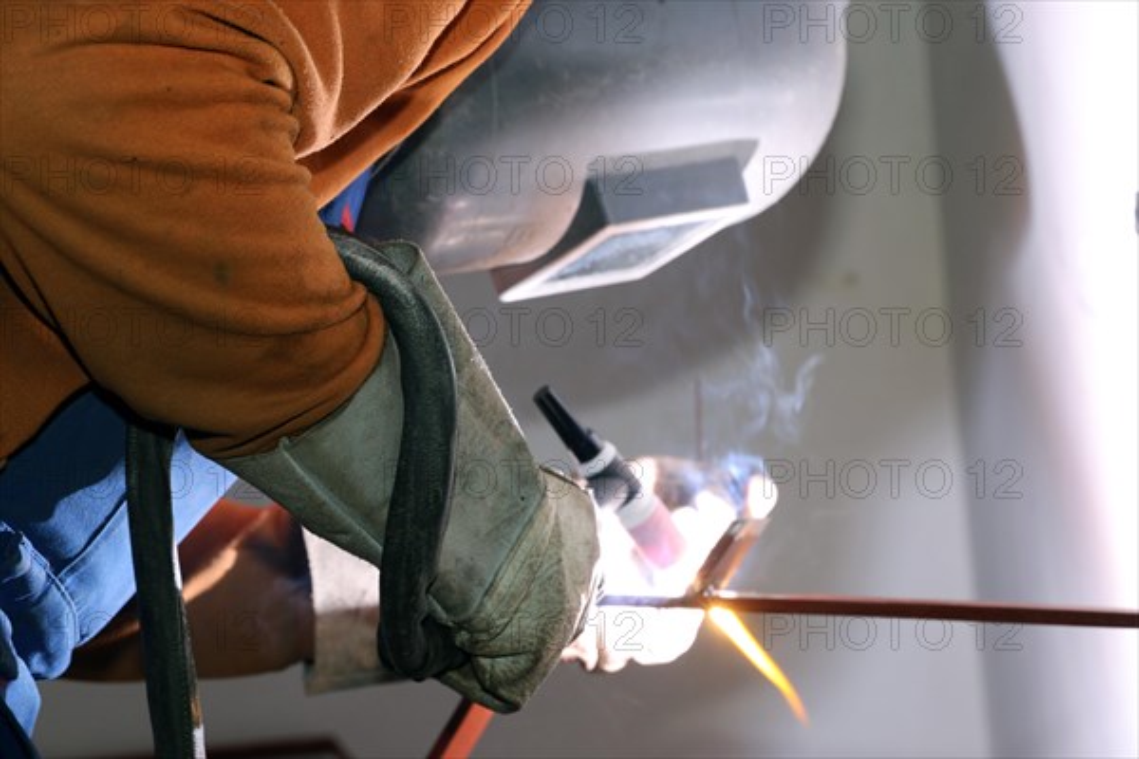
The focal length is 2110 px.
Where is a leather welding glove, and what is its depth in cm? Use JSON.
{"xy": [488, 522], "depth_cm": 117.3}
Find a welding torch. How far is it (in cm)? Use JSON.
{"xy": [616, 486], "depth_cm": 141.7}
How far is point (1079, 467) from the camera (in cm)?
157.2
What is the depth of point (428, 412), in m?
1.12
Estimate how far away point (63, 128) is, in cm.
101.8
